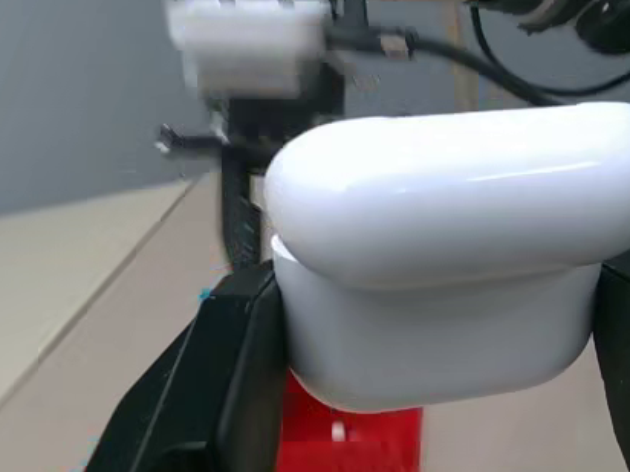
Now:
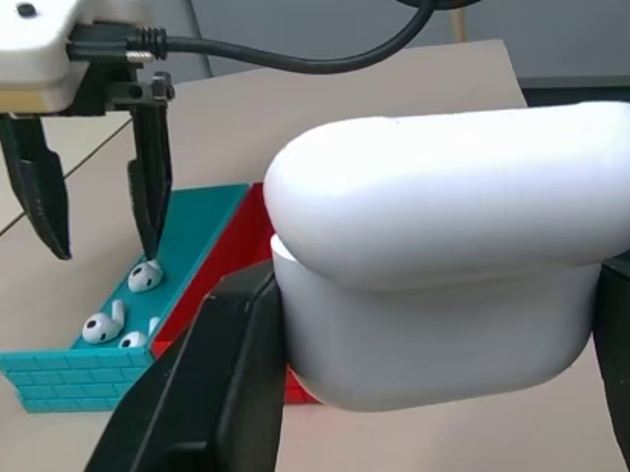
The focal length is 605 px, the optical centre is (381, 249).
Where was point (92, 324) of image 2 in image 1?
hidden
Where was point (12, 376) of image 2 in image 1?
out of view
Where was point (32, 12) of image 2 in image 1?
moved
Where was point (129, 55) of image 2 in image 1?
moved
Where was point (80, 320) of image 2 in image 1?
hidden
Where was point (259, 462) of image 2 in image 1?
on the gripper
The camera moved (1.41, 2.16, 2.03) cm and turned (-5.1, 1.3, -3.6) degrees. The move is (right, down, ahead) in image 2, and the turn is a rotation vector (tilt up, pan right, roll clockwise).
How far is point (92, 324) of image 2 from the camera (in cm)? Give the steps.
Same point in image 1: hidden, so can't triangulate
Depth: about 29.6 cm
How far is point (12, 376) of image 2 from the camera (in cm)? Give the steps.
Same point in image 1: out of view, so can't triangulate
Depth: about 25.3 cm
